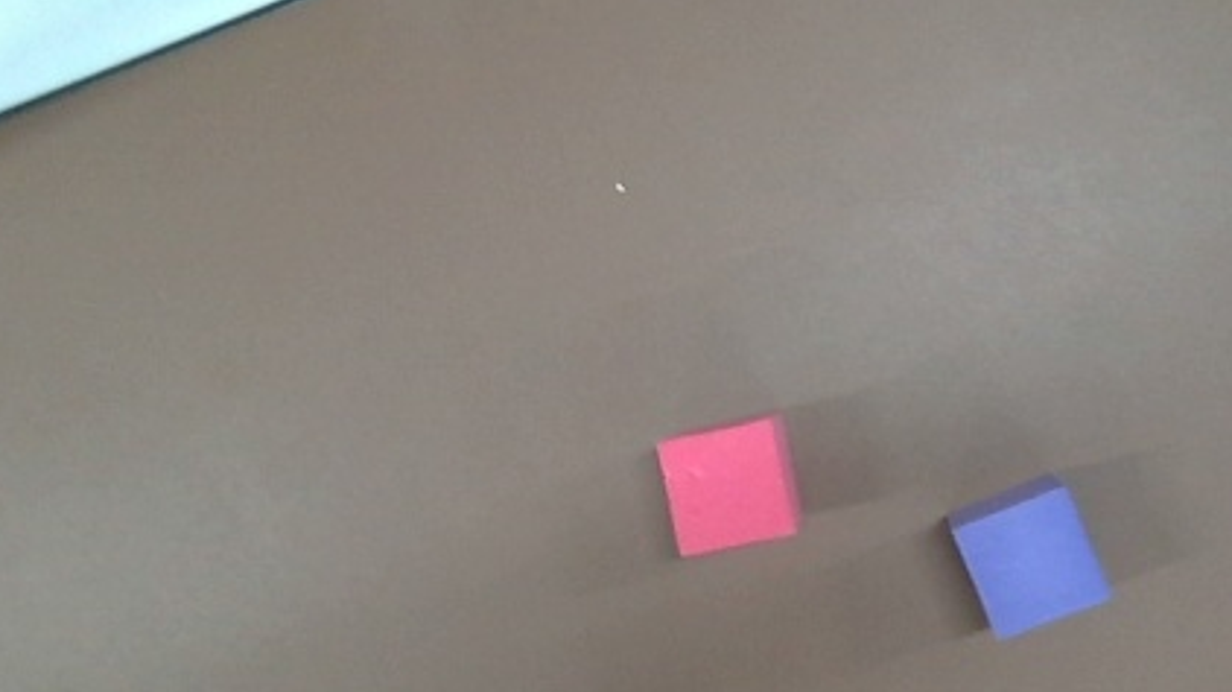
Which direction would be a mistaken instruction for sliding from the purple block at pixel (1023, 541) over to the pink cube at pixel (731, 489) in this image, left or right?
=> right
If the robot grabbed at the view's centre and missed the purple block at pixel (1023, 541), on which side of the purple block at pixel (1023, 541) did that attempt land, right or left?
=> left
